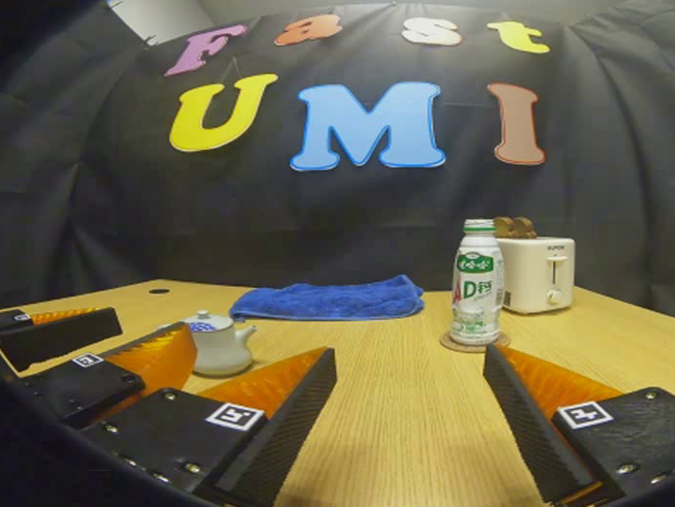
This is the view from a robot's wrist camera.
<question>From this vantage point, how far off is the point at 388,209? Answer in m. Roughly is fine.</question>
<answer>0.64 metres</answer>
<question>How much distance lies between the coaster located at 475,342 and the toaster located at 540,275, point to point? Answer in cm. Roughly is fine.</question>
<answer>22 centimetres</answer>
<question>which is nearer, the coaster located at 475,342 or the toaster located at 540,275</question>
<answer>the coaster</answer>
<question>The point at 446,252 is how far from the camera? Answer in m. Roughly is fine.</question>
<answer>0.63 metres</answer>
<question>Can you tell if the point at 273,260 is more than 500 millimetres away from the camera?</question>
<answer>yes</answer>
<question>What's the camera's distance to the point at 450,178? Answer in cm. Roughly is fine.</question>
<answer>61 centimetres</answer>
